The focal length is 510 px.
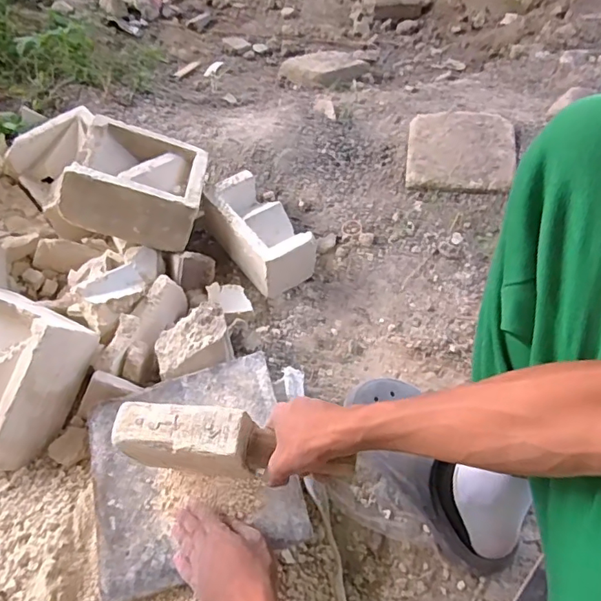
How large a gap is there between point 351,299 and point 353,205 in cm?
20.6

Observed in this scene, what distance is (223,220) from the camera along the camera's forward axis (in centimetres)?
84.2

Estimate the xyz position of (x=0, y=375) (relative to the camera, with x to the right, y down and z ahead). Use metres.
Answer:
(-0.393, 0.098, 0.676)

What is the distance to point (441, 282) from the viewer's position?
86.8 centimetres

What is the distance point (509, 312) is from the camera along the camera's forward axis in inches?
17.02

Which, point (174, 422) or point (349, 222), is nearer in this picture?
point (174, 422)

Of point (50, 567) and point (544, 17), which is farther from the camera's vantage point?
point (544, 17)

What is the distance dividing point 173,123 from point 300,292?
20.08 inches

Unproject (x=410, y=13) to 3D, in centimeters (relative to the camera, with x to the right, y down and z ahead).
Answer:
(37.2, -96.7, 173.3)

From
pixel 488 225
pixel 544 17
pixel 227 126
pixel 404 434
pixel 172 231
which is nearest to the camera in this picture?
pixel 404 434

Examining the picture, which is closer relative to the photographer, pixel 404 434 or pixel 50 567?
pixel 404 434

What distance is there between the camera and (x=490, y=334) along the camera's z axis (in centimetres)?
49.9

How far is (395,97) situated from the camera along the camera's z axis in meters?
1.208

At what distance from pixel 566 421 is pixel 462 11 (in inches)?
68.19

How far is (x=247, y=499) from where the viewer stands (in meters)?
0.602

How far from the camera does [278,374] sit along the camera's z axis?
0.785 metres

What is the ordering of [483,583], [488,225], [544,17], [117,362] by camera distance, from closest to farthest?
[483,583] < [117,362] < [488,225] < [544,17]

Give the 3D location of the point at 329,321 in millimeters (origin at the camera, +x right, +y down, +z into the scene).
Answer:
(48, 34, 841)

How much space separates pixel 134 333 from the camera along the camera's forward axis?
73.6 cm

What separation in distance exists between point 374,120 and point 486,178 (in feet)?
1.079

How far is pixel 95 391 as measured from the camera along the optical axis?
0.700m

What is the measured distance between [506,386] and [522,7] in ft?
4.848

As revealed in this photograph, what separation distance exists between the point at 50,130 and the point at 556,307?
36.81 inches
